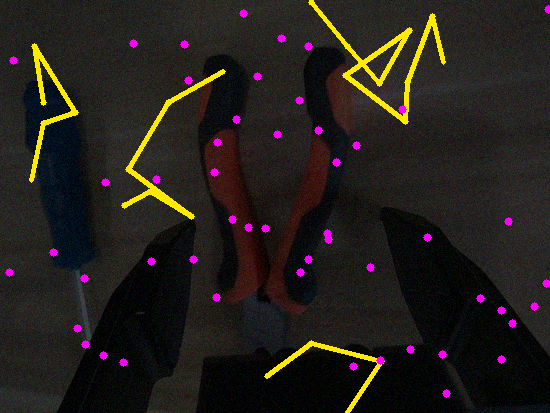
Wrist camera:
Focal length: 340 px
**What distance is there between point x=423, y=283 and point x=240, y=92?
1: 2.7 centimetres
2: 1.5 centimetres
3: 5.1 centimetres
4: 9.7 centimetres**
4

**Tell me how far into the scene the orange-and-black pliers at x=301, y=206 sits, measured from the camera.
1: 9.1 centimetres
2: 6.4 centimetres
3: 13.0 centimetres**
3

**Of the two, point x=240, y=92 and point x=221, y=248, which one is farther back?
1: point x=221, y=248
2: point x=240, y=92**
1

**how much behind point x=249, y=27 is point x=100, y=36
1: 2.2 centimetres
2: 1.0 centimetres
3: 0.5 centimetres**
1

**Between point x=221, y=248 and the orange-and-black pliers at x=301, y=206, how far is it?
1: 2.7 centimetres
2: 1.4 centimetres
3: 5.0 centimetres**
3

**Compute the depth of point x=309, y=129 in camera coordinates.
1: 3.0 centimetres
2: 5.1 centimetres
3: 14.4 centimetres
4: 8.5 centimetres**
3

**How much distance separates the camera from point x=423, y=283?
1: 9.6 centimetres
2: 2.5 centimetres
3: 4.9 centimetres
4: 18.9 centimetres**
1

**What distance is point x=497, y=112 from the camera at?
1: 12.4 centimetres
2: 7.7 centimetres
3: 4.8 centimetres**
1

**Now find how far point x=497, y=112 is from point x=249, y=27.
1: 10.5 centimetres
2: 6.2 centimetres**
1

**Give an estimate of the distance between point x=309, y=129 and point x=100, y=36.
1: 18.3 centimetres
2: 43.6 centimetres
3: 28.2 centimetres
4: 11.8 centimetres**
4

